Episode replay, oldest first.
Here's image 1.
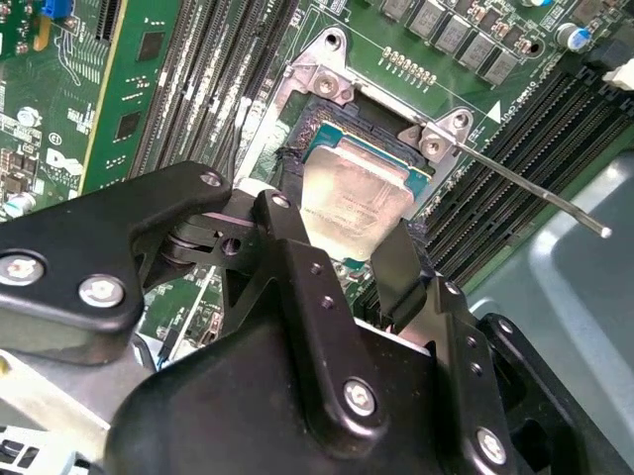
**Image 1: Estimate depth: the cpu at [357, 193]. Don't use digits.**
Fourteen centimetres.

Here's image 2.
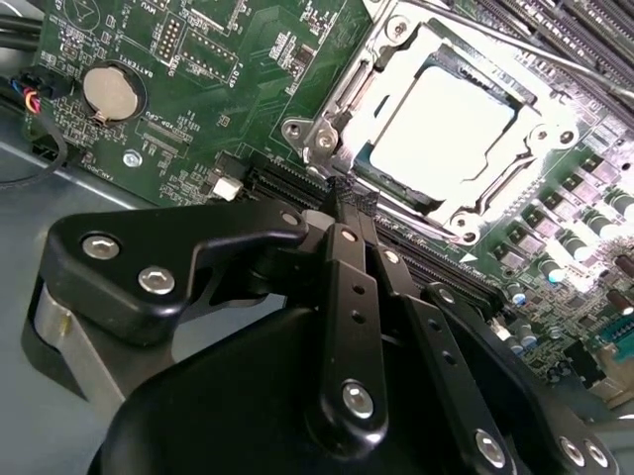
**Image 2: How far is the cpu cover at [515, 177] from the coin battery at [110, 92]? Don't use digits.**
Sixteen centimetres.

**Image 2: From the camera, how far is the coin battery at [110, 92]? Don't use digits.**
Fifteen centimetres.

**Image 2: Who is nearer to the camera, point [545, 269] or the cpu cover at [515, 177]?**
The cpu cover at [515, 177].

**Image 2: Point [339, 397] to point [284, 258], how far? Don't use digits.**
Five centimetres.

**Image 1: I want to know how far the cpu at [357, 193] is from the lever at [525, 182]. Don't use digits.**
Six centimetres.

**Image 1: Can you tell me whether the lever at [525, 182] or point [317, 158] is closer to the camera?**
The lever at [525, 182].

